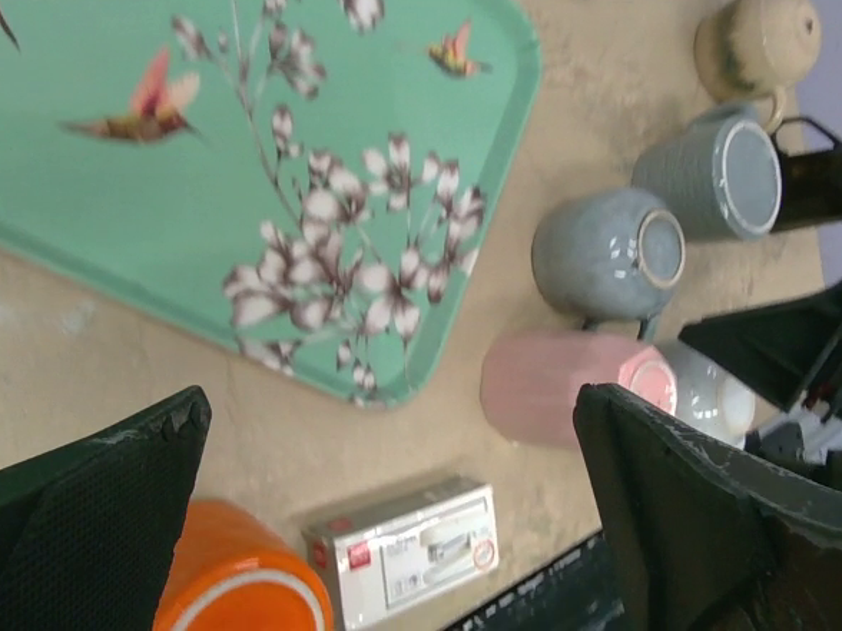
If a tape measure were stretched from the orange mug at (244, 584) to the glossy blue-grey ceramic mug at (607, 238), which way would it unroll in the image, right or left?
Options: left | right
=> right
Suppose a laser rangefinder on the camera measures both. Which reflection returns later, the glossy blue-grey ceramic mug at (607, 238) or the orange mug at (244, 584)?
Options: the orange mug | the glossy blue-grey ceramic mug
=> the glossy blue-grey ceramic mug
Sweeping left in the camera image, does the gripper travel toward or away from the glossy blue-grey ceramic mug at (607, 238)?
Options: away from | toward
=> away from
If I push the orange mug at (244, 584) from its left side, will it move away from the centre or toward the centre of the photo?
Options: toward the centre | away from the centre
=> toward the centre
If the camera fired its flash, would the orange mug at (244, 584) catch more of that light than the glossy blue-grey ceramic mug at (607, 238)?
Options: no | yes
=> yes
